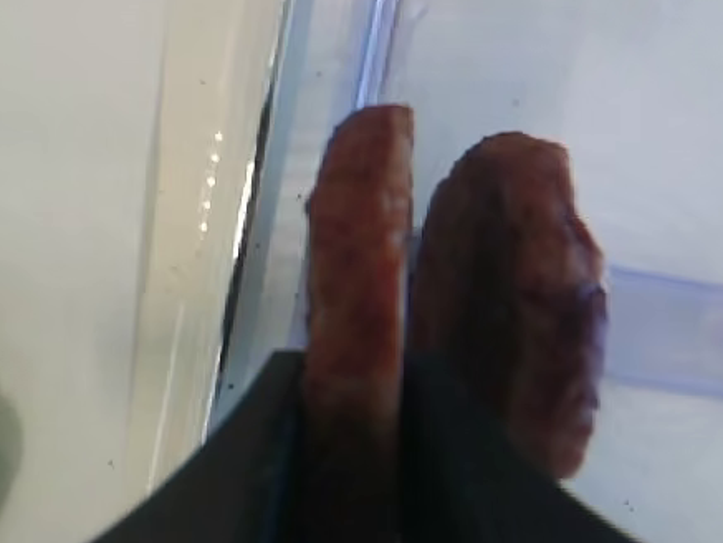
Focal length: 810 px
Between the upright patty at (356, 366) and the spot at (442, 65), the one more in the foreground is the upright patty at (356, 366).
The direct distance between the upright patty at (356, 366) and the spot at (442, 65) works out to 13.4 cm.
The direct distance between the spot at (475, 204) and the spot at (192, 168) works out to 8.0 cm.
